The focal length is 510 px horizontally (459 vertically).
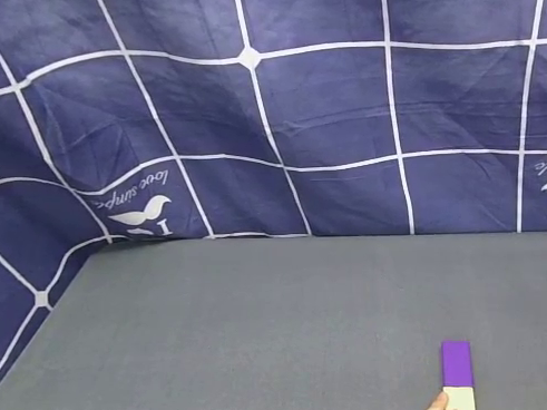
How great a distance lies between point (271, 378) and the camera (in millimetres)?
544

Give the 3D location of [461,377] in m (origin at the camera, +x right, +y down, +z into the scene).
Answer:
(0.187, 0.192, 0.478)

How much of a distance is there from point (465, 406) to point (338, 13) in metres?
0.461

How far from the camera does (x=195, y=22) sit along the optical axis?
1.769ft

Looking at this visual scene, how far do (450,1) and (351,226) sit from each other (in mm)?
340

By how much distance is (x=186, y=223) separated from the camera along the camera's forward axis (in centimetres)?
77.6

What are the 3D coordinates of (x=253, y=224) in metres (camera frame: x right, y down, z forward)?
(-0.028, 0.033, 0.780)

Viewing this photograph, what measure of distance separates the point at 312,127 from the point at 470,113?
7.40 inches

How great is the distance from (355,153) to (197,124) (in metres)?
0.196

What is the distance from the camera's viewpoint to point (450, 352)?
50.5cm

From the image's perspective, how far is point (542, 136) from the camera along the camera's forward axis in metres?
0.572

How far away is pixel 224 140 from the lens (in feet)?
2.174

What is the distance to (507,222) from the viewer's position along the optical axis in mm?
675

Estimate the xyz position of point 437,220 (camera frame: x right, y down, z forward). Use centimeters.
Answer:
(22.8, 2.3, 68.9)

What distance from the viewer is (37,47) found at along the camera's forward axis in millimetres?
595

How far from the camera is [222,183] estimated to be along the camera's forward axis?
733 millimetres
